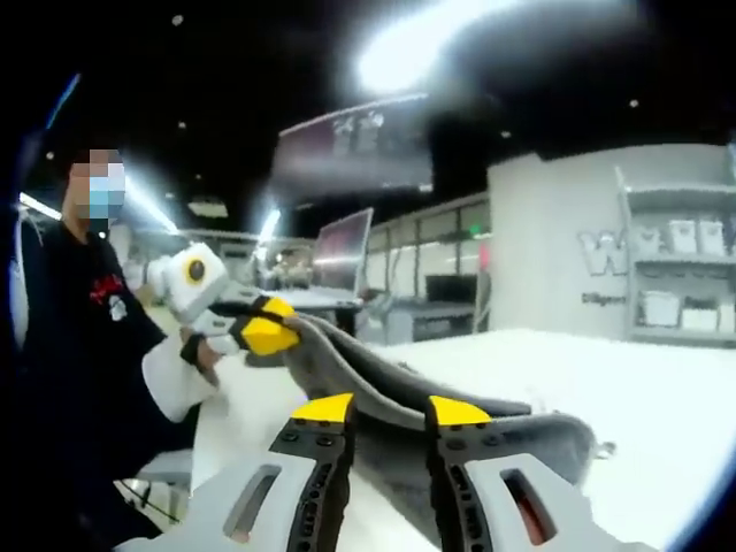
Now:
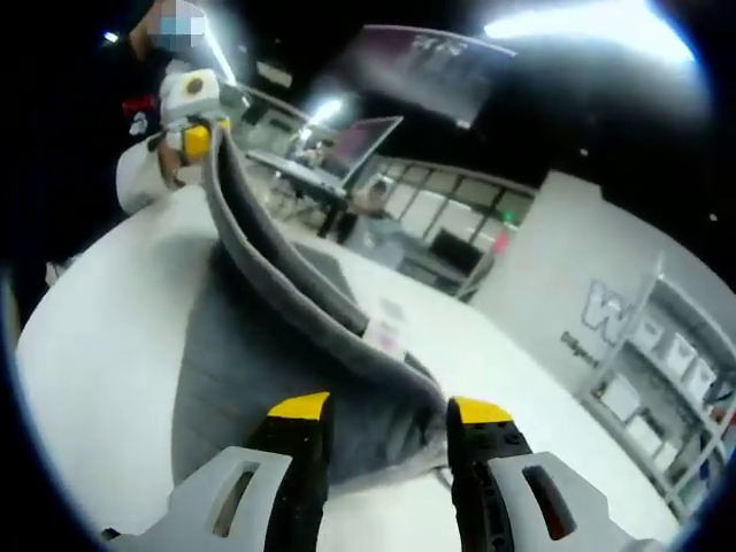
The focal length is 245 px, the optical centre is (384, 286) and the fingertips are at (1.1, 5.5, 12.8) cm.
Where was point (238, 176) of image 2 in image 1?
[349, 343]
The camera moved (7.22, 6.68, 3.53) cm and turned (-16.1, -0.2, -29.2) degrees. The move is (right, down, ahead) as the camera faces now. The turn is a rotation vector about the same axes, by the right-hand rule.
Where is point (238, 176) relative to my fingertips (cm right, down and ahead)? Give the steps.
Same point in image 1: (349, 343)
Lens distortion: too large to triangulate
Depth by eye ≈ 14.7 cm
Right of the camera ≈ -11.1 cm
Down from the camera ≈ -8.3 cm
Offset = (right, down, depth) − fingertips = (-11.1, -8.3, 14.7) − (1.1, 5.5, 12.8) = (-12.2, -13.8, 1.9) cm
Between the fingers? no
